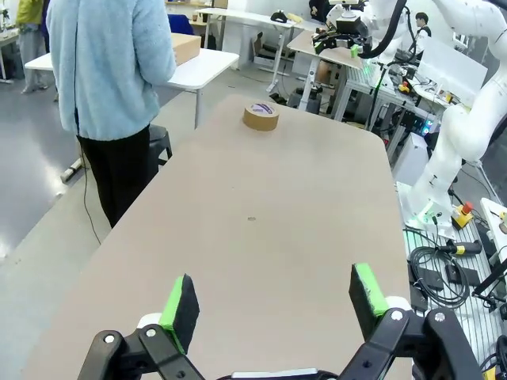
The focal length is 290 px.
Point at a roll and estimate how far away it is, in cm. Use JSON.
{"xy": [261, 116], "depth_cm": 83.8}
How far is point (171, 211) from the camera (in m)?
0.559
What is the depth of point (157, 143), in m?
1.530
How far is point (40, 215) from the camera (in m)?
1.456
